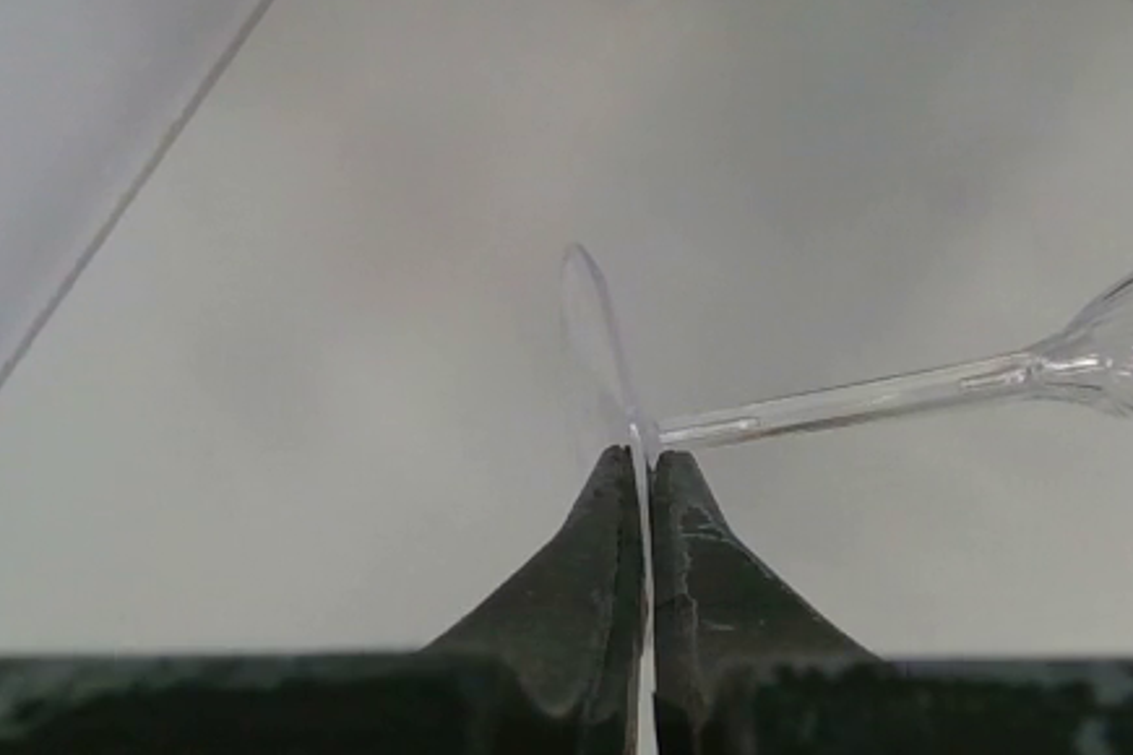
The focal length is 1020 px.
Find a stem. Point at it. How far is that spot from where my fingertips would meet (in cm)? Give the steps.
Where the fingertips would meet: at (649, 472), depth ≈ 14.9 cm
Stem: at (1006, 376), depth ≈ 38.3 cm
Ahead = object depth − fingertip depth = 38.3 − 14.9 = 23.4 cm
Right of the fingertips ≈ 13.2 cm
Down from the fingertips ≈ -0.7 cm
Distance = √(ahead² + right² + down²) = √(23.4² + 13.2² + (-0.7)²) = 26.9 cm
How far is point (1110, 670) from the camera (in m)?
0.034
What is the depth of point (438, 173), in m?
0.548
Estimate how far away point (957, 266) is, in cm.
40.8
